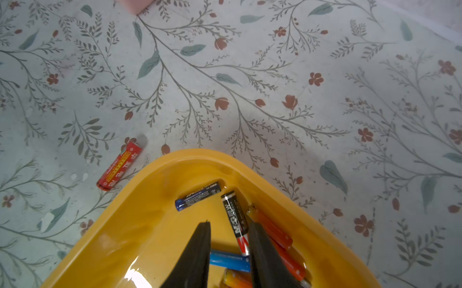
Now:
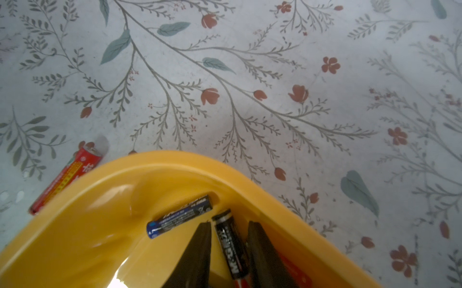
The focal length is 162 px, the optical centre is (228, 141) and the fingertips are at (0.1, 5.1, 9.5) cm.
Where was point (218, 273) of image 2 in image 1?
[224, 239]
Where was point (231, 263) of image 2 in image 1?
[234, 227]
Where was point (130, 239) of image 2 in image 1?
[163, 211]
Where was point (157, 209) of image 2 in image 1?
[181, 191]
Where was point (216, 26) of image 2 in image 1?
[226, 47]
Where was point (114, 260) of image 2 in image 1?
[152, 226]
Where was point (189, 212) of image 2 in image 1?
[204, 193]
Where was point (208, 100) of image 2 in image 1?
[220, 106]
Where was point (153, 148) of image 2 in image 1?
[180, 143]
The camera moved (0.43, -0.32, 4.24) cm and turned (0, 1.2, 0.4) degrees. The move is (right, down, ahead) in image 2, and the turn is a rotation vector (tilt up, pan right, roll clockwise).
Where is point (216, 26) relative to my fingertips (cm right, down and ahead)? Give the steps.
In image 1: (226, 47)
Lens distortion: small
Corrected for the turn = (226, 47) rotated by (0, -1.2, -0.4) degrees = (222, 47)
Parallax in y = 47 - 26 = 21 px
Pixels from centre = 47 - 141 = -94 px
Depth = (focal length * move down - pixels from centre * move ahead) / parallax = (162 * (-0.32) - (-94) * 4.24) / 21 = (-51.84 - (-398.56)) / 21 = 346.72 / 21 = 16.5 cm
Right of the camera: about -1.3 cm
Down from the camera: about -11.0 cm
From the fingertips = (right, down, depth) - fingertips = (-1.3, -11.0, 16.5) - (0.1, 5.1, 9.5) = (-1.4, -16.1, 7.0) cm
Between the fingers? no
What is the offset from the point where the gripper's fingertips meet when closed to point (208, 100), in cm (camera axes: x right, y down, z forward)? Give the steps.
In image 1: (220, 106)
Lens distortion: small
Corrected for the turn = (220, 106) rotated by (0, -1.2, -0.4) degrees = (216, 106)
Parallax in x = 216 - 208 = 8 px, too small to triangulate
Depth: about 13.8 cm
Right of the camera: about -1.8 cm
Down from the camera: about -3.3 cm
From the fingertips = (right, down, depth) - fingertips = (-1.8, -3.3, 13.8) - (0.1, 5.1, 9.5) = (-1.9, -8.4, 4.3) cm
Between the fingers? no
